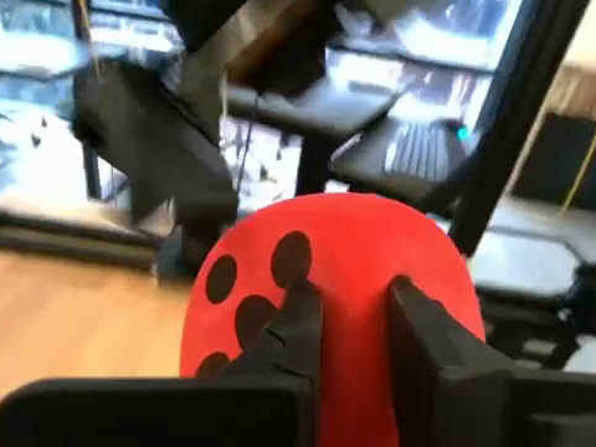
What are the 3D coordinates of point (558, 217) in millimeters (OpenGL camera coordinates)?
(2067, 44, -3152)

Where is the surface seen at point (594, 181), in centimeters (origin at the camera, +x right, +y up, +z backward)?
(244.6, 34.3, -327.1)

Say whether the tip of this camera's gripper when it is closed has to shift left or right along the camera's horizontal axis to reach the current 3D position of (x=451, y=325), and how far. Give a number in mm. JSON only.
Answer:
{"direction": "right", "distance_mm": 19}

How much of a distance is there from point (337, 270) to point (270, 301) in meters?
0.024

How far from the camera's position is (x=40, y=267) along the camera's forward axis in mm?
577

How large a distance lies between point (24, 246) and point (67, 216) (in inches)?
3.61

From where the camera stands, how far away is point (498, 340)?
0.557 meters

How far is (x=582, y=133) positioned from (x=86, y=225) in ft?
11.988

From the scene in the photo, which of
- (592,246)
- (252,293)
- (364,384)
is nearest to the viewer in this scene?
(364,384)

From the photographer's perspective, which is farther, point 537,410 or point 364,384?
point 364,384

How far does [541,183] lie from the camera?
337.1 cm

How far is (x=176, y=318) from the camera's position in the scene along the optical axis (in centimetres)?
52.6

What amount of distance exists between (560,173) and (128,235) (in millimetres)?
3645

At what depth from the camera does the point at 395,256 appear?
0.106 metres

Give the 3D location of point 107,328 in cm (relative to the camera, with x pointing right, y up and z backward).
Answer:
(-23.7, -13.1, -49.7)

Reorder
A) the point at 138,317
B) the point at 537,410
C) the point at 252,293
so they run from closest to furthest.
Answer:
1. the point at 537,410
2. the point at 252,293
3. the point at 138,317

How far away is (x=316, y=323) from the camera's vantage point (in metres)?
0.078

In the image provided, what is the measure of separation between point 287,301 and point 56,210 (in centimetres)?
72.2

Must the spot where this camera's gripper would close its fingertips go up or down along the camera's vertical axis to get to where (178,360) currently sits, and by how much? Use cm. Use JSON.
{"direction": "down", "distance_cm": 14.2}

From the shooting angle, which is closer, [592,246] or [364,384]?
[364,384]

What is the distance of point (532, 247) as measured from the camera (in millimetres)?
2714

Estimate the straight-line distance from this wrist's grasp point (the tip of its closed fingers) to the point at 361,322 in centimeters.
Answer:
1.7

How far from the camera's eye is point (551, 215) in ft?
10.428

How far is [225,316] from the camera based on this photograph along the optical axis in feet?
0.409

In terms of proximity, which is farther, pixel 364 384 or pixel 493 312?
pixel 493 312

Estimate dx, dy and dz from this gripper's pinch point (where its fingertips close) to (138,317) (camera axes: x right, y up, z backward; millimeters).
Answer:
(-218, -102, -410)

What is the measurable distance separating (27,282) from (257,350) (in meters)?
0.606
